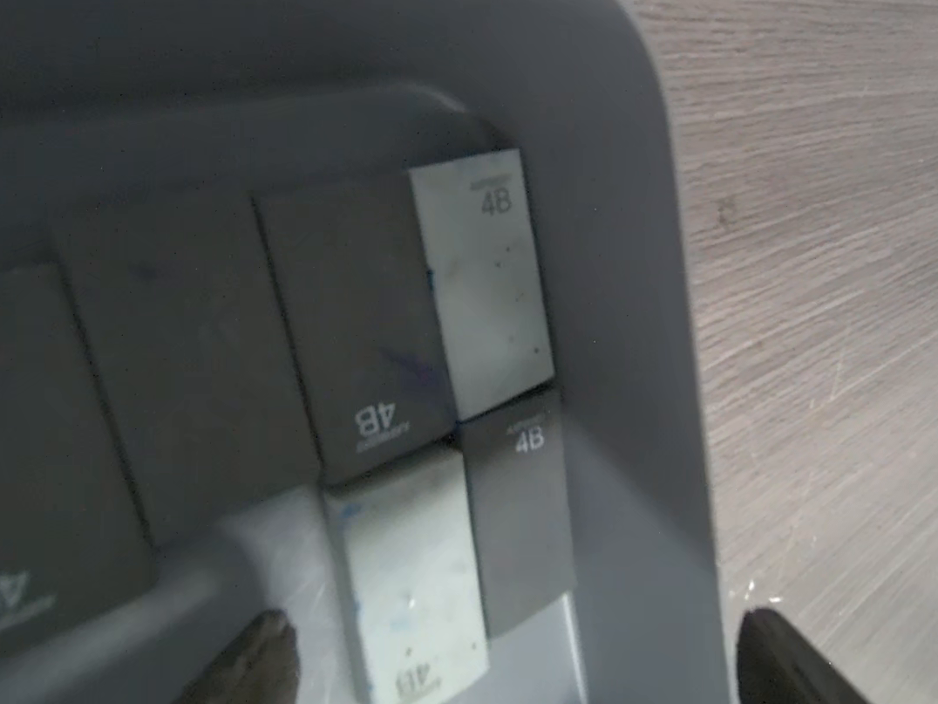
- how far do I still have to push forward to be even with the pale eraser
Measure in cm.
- 0.8 cm
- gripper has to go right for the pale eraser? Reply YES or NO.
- NO
